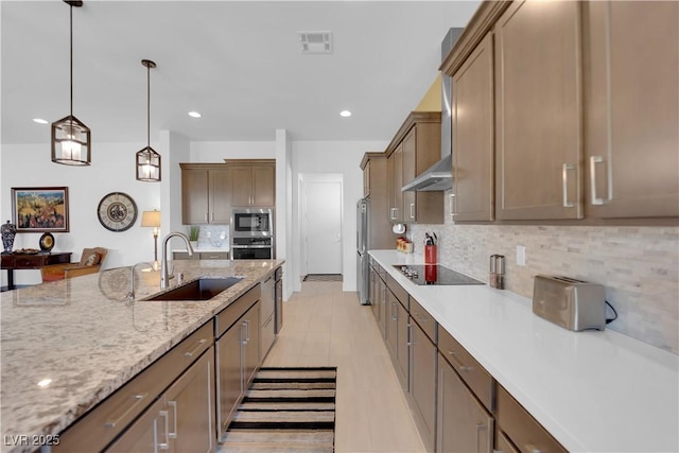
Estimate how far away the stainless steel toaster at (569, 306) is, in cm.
112.2
